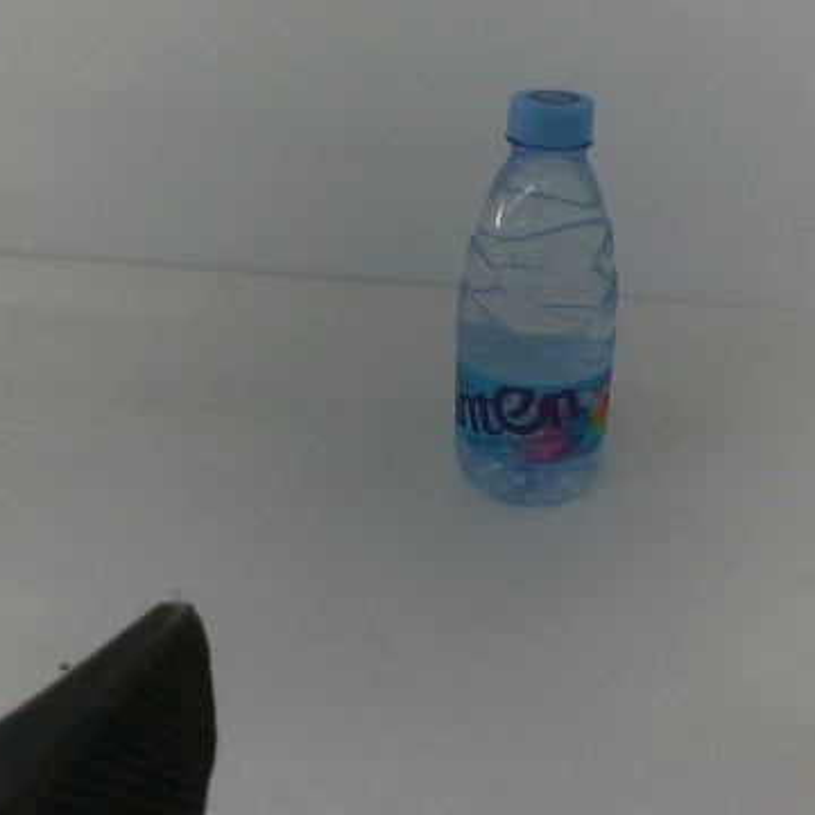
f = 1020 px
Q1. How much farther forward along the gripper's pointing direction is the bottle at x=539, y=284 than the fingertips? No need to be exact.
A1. Approximately 0.28 m.

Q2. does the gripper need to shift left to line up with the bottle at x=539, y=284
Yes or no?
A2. No.

